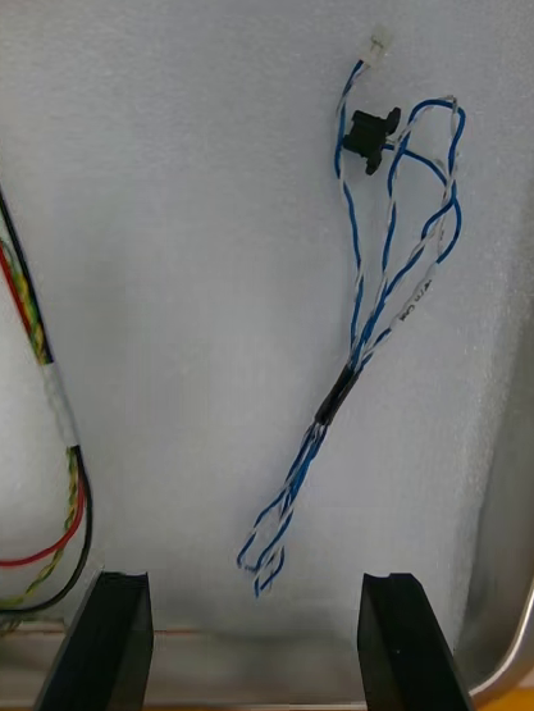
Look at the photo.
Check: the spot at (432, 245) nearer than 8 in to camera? yes
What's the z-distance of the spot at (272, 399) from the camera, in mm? approximately 145 mm
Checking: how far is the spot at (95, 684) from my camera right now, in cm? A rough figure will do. approximately 8 cm
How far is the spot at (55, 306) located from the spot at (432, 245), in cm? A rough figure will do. approximately 10 cm
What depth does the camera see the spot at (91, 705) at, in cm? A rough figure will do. approximately 7 cm
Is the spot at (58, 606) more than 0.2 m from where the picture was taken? no
